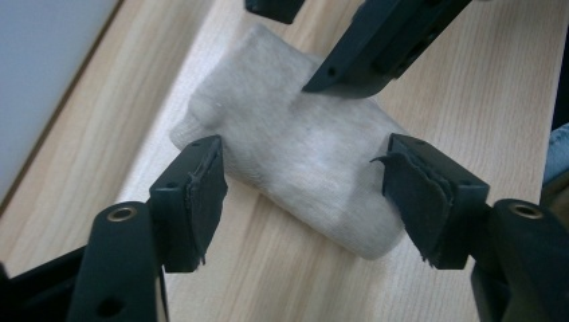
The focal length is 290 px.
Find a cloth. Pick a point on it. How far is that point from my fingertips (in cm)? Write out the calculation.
Where the fingertips would meet: at (297, 148), depth ≈ 10.8 cm
Cloth: at (305, 138), depth ≈ 11.0 cm
Ahead = object depth - fingertip depth = 11.0 - 10.8 = 0.2 cm
Right of the fingertips ≈ 0.3 cm
Down from the fingertips ≈ -0.4 cm
Distance = √(ahead² + right² + down²) = √(0.2² + 0.3² + (-0.4)²) = 0.5 cm
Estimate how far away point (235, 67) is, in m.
0.103
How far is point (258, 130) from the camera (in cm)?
10.8
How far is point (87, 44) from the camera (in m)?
0.139
